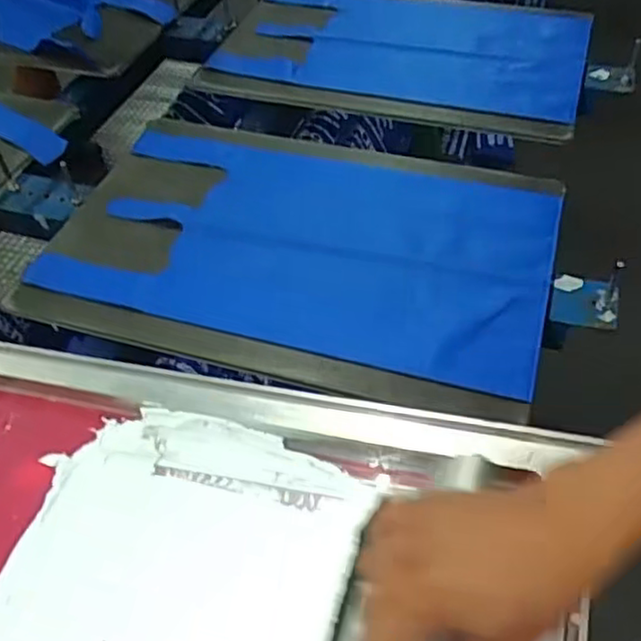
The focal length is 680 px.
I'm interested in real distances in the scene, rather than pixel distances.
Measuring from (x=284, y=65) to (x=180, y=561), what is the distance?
2.639 feet

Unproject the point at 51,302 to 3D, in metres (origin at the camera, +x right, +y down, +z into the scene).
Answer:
(-0.301, -0.021, 0.758)

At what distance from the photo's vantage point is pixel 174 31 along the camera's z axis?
114.0 cm

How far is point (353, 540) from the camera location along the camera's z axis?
49.6cm

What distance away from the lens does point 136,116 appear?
2203 millimetres

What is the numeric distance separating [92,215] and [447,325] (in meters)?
0.46

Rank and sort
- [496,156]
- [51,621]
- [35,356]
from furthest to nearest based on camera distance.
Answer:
1. [496,156]
2. [35,356]
3. [51,621]

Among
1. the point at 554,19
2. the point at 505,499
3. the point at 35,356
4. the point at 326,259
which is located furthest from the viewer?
the point at 554,19

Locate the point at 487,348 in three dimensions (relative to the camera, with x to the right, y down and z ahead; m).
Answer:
(0.174, 0.030, 0.706)

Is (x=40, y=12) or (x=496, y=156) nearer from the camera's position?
(x=40, y=12)

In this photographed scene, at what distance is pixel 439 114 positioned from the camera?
39.18 inches

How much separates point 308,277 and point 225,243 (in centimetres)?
12.2

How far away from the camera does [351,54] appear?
3.701ft

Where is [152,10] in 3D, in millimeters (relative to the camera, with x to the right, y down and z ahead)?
(-286, -528, 1156)

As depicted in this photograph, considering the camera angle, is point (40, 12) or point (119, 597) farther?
point (40, 12)

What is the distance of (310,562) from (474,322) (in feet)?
1.12

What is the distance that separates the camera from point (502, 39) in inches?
43.46

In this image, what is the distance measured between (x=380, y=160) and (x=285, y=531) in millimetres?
550

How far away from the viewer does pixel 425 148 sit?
2.13 meters

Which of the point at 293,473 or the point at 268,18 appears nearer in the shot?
the point at 293,473

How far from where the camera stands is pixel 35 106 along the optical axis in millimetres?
1071

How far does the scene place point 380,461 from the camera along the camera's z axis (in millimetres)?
550

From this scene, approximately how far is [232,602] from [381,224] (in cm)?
49.0
